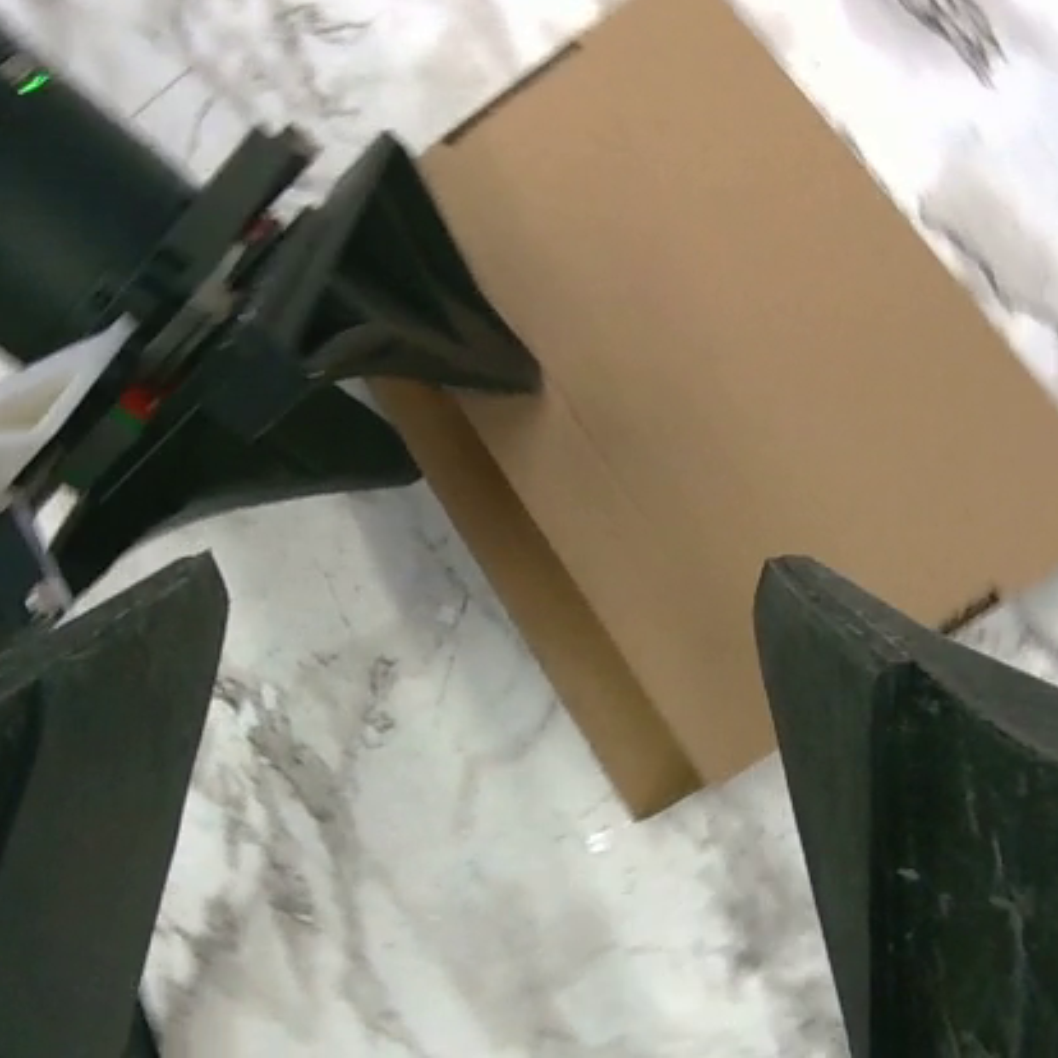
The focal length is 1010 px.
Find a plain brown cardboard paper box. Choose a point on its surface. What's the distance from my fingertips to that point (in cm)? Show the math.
Where the fingertips would meet: pixel (488, 572), depth ≈ 14.9 cm
Plain brown cardboard paper box: pixel (775, 382), depth ≈ 27.3 cm
Forward = object depth - fingertip depth = 27.3 - 14.9 = 12.4 cm
Right of the fingertips ≈ 7.2 cm
Down from the fingertips ≈ -3.6 cm
Distance = √(forward² + right² + down²) = √(12.4² + 7.2² + (-3.6)²) = 14.8 cm
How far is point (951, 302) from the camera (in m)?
0.265
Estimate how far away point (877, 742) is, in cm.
10.2
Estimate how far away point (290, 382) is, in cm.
17.9
